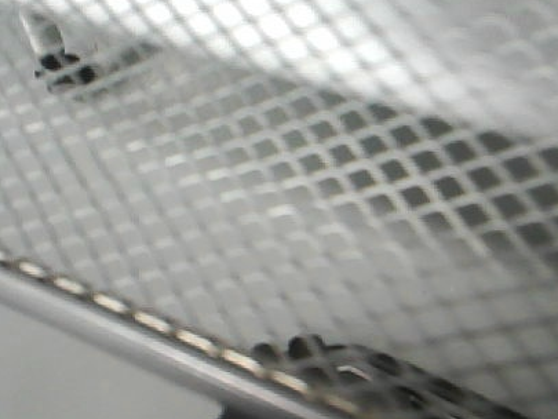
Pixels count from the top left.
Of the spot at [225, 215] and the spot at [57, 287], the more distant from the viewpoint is the spot at [225, 215].
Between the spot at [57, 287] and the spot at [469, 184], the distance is 9.3 centimeters.
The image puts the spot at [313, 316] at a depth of 15.9 centimeters.
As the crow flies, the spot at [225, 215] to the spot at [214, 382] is 7.8 centimeters.
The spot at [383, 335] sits 15.4 centimeters from the camera.
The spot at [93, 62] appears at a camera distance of 18.7 centimeters.
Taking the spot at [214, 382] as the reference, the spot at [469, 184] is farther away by 5.9 centimeters.
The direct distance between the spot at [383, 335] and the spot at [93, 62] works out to 10.7 centimeters.
